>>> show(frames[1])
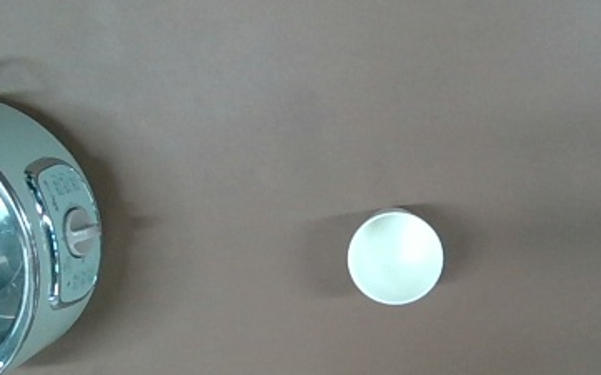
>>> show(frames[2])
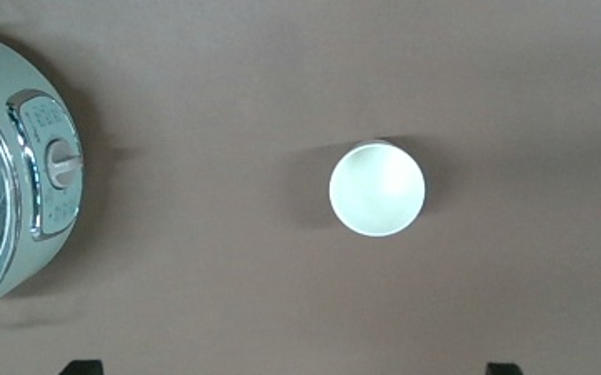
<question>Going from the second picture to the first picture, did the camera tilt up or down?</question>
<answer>up</answer>
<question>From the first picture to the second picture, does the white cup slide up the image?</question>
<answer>yes</answer>
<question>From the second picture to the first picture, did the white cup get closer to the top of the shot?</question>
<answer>no</answer>
